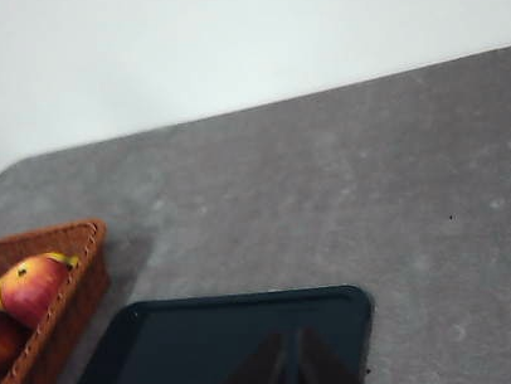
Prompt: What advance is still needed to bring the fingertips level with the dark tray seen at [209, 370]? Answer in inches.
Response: Approximately 11.6 inches

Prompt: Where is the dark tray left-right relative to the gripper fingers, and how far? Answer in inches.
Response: 2.6 inches left

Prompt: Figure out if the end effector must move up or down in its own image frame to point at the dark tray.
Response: Down

